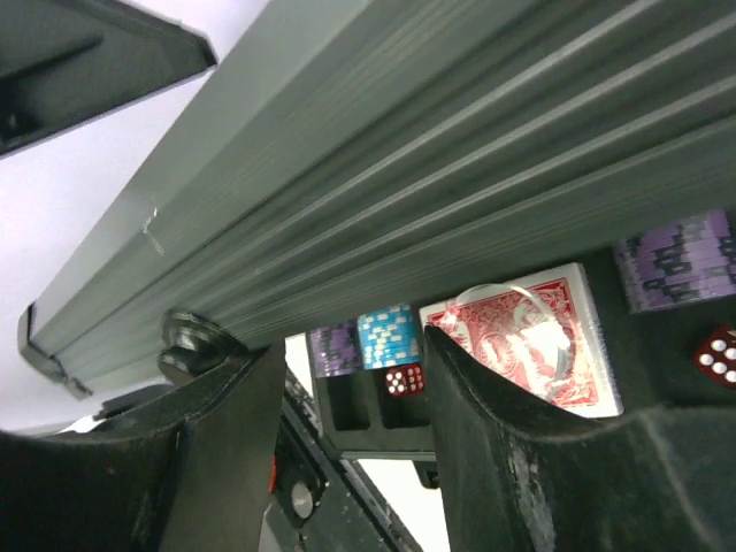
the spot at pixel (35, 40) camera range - 15.9 cm
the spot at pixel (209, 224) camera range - 8.7 cm
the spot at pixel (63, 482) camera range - 4.7 cm
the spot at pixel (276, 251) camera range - 8.7 cm
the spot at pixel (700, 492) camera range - 3.0 cm
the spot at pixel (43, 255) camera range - 52.6 cm
